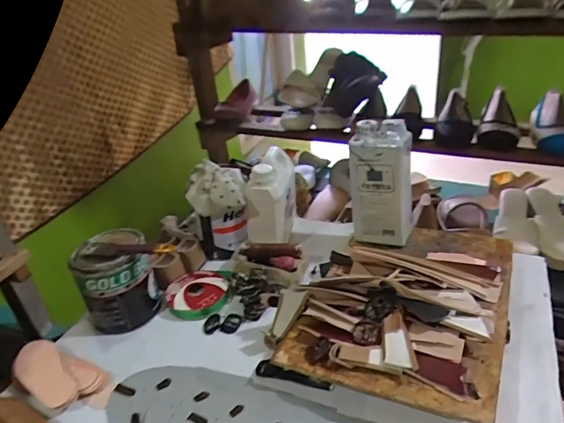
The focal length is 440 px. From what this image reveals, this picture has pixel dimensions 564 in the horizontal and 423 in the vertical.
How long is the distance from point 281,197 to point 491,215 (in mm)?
569

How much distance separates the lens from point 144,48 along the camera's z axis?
1.293 m

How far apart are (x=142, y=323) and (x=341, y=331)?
12.39 inches

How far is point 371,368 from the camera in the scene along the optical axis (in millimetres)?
518

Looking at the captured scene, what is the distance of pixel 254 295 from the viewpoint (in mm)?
667

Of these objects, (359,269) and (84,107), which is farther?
(84,107)

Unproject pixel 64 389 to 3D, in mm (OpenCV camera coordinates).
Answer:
(-285, 233, 580)

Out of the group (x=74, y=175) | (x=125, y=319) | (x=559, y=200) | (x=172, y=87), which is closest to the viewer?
(x=125, y=319)

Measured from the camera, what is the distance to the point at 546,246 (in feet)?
2.902

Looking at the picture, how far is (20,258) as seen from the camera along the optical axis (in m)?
0.701

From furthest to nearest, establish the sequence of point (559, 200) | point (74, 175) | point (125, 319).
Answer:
point (74, 175) > point (559, 200) > point (125, 319)

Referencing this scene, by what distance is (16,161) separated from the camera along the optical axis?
1.037 m

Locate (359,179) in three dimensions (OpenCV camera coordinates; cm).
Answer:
(12.5, -5.1, 71.2)

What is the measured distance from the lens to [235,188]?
0.754m

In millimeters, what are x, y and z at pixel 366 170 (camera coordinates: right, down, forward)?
(133, -64, 703)

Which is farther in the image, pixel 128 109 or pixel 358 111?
pixel 128 109

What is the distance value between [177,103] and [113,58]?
1.047 feet

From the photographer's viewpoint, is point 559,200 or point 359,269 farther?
point 559,200

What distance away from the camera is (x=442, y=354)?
51.7cm

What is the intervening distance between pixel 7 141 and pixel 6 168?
0.064 metres

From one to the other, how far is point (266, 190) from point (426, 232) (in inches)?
11.24

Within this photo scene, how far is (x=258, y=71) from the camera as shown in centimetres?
261.3

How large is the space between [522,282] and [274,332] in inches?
15.69
